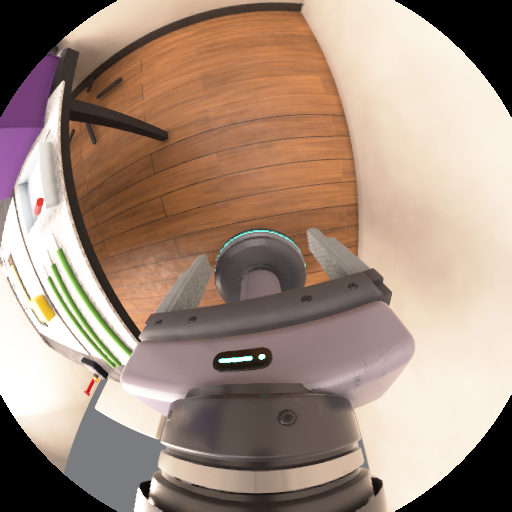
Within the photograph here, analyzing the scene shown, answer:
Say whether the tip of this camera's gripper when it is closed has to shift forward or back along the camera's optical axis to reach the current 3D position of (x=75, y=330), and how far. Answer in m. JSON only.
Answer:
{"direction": "forward", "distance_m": 0.113}

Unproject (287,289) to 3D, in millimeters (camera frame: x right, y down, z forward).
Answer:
(141, 150, 765)

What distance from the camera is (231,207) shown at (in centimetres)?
87.9

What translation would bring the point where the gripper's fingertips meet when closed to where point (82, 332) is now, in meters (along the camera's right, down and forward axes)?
(-0.474, 0.213, 0.089)

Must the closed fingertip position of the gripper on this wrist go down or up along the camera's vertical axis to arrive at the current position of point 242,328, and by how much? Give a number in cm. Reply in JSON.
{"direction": "down", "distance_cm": 3.1}

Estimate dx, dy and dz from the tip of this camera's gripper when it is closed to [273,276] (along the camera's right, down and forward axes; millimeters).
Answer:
(67, 85, 499)

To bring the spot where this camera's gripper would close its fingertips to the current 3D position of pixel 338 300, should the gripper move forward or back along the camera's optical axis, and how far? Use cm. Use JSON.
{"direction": "back", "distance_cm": 12.6}

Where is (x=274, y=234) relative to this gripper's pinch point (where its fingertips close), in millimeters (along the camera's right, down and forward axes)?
(75, -84, 533)

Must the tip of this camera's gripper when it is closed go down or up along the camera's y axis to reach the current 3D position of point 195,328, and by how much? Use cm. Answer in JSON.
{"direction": "down", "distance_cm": 3.5}

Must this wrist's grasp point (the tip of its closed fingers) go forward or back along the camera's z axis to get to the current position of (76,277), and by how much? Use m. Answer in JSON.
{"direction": "forward", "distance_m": 0.027}

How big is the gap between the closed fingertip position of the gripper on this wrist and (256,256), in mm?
512

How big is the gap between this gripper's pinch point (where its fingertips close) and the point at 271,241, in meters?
0.499

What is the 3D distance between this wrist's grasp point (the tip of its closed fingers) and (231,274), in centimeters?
56.3

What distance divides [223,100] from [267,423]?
3.403 ft

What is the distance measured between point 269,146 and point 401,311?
3.301 feet

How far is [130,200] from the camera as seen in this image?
83.9 centimetres

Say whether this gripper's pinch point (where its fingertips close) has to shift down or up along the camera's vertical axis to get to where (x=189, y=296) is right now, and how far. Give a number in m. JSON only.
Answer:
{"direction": "down", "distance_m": 0.036}

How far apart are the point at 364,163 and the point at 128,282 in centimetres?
170.6

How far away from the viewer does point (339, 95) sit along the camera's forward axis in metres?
0.592

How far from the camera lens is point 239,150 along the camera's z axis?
75.5 cm
